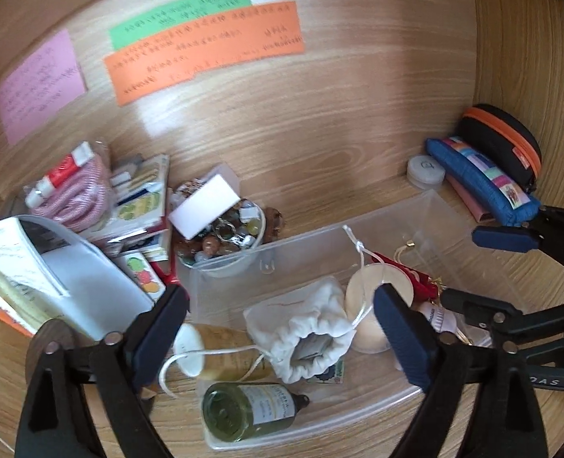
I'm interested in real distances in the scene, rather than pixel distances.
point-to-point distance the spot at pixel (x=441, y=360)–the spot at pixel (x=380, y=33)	33 centimeters.
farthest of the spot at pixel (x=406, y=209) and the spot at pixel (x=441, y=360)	The spot at pixel (x=406, y=209).
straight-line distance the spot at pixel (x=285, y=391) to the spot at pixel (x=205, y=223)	17 centimeters.
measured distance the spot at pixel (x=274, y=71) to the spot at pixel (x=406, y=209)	20 centimeters.
